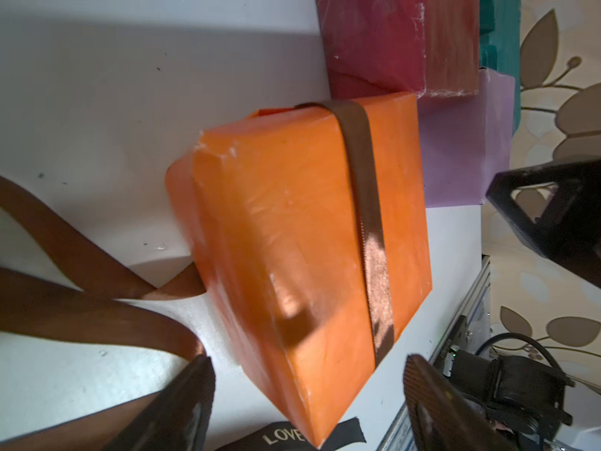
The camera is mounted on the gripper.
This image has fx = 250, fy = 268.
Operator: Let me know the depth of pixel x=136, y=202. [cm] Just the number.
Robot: 12.8
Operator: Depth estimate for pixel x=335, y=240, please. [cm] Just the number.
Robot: 11.4
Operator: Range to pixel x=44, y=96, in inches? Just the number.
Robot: 4.2
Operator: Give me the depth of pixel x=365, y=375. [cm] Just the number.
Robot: 13.4
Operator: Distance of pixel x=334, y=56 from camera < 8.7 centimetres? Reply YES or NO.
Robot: NO
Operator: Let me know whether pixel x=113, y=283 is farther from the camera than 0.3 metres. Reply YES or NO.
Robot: NO
